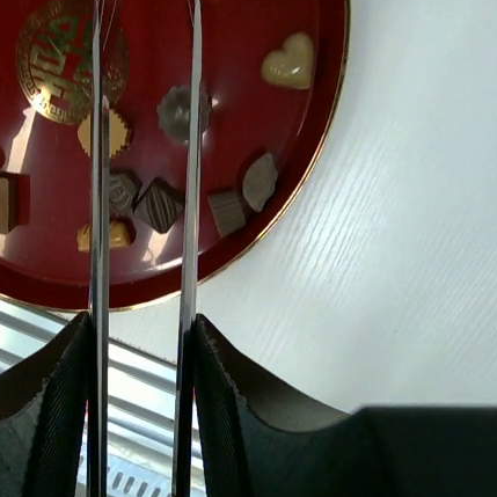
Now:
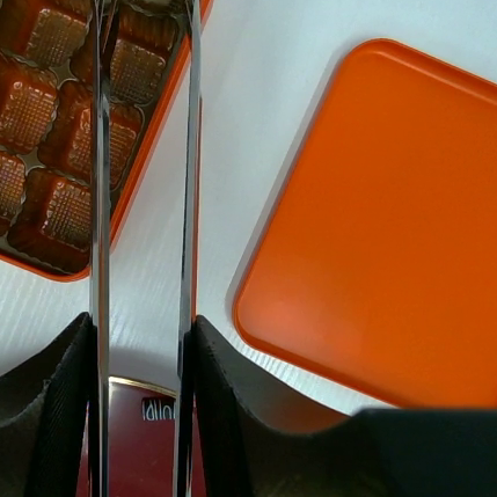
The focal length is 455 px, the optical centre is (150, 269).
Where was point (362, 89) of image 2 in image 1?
out of view
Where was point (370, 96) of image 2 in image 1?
out of view
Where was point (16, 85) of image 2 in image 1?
out of view
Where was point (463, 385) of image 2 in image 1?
out of view
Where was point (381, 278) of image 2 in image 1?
out of view
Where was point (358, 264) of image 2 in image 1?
out of view
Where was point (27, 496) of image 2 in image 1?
on the gripper
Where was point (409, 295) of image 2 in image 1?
out of view
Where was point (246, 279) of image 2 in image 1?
out of view
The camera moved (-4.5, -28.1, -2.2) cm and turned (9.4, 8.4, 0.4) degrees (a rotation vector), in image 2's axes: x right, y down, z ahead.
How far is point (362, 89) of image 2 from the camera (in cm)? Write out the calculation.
Match in image 1: out of view, so can't triangulate
Estimated depth ≈ 25.3 cm
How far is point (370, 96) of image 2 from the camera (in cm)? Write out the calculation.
Match in image 1: out of view, so can't triangulate
Estimated depth ≈ 25.3 cm
